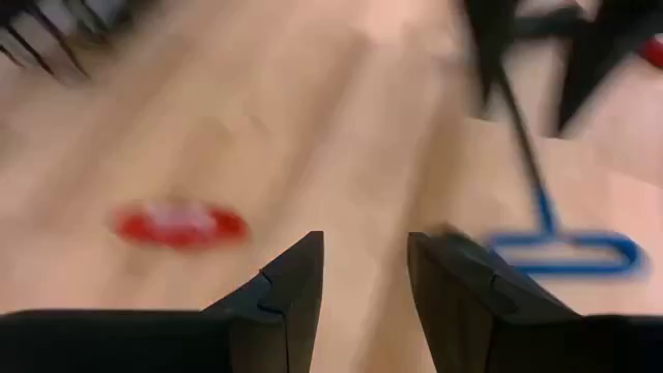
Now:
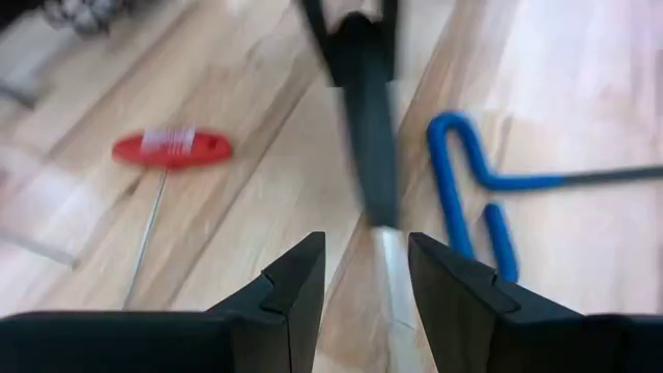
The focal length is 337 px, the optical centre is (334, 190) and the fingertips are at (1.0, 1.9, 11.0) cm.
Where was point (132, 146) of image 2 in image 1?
[131, 218]
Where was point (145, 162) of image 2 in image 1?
[150, 240]
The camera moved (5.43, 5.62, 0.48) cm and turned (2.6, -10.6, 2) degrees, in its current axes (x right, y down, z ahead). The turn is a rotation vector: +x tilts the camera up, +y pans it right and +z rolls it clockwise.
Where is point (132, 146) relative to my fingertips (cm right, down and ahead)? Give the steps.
Match in image 1: (131, 218)
Lens distortion: small
Corrected for the turn = (131, 218) rotated by (-2.6, 10.6, -2) degrees = (209, 236)
Shift in y = 236 - 146 = 90 px
Pixels from centre = 236 - 190 = 46 px
Depth = (focal length * move down - pixels from centre * move ahead) / shift = (337 * 5.62 - 46 * 0.48) / 90 = (1893.94 - 22.08) / 90 = 1871.86 / 90 = 20.8 cm
Right of the camera ≈ -12.7 cm
Down from the camera ≈ -2.7 cm
Offset = (right, down, depth) - fingertips = (-12.7, -2.7, 20.8) - (1.0, 1.9, 11.0) = (-13.7, -4.6, 9.8) cm
If I closed now, would that point be between the fingertips? no
